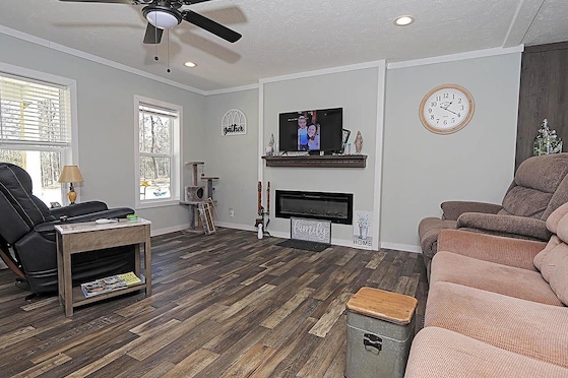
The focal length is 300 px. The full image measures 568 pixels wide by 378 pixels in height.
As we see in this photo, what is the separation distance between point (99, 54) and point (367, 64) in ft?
11.6

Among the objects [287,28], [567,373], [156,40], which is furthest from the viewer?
[287,28]

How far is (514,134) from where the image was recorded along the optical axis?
3.50 meters

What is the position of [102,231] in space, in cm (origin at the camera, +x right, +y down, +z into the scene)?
(-139, 32, 232)

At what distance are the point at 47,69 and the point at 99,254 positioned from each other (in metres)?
2.46

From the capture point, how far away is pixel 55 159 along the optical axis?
3.74 m

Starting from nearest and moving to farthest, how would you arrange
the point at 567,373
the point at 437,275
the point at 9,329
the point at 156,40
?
the point at 567,373 → the point at 437,275 → the point at 9,329 → the point at 156,40

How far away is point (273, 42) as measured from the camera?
3424mm

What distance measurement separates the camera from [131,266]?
2.85 m

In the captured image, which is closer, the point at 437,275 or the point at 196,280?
the point at 437,275

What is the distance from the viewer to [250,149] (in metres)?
5.30

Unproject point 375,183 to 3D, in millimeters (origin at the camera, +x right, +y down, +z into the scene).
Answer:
(1271, -78, 4145)

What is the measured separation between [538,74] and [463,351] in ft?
12.4

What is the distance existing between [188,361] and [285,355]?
568mm

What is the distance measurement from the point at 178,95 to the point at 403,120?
3.70 meters

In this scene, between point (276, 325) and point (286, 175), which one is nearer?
point (276, 325)

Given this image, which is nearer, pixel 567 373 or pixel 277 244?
pixel 567 373

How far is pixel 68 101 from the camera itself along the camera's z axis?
376cm

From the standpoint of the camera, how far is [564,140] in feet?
10.7

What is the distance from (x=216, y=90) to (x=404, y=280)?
14.8 feet

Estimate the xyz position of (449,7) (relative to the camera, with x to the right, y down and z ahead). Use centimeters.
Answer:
(147, -160, 264)

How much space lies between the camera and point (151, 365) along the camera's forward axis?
172 centimetres

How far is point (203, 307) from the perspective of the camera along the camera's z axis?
243 centimetres
